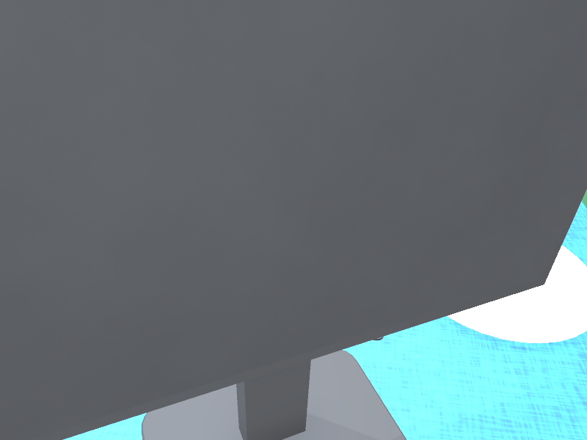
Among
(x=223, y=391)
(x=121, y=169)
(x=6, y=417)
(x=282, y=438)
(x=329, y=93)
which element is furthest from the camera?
(x=223, y=391)

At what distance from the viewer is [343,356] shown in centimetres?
51.3

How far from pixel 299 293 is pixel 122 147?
152mm

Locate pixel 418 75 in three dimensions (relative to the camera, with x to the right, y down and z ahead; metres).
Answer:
(0.067, -0.077, 0.262)

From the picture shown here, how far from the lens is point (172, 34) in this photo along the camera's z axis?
0.20 meters

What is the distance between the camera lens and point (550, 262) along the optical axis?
0.43 metres

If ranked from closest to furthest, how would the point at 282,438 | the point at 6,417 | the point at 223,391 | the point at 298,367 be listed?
the point at 6,417 → the point at 298,367 → the point at 282,438 → the point at 223,391

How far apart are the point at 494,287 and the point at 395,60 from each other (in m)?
0.24

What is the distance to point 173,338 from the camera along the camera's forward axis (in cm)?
30.0

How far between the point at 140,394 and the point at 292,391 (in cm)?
13.2

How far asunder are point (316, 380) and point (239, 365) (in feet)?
0.56

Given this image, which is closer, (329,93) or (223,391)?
(329,93)

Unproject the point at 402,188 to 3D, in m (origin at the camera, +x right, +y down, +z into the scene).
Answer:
(0.068, -0.019, 0.305)

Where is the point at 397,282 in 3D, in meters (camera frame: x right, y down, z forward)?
(0.076, 0.046, 0.357)

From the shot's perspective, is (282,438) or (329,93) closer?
(329,93)

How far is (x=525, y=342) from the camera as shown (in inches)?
20.92

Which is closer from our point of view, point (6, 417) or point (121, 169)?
point (121, 169)

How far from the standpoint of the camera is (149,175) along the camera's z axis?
0.766ft

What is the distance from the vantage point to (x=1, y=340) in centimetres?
25.3

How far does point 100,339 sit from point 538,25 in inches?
12.00

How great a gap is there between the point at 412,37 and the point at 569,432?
0.41 meters

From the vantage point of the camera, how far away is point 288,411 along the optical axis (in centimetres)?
41.4

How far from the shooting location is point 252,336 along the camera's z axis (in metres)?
0.33
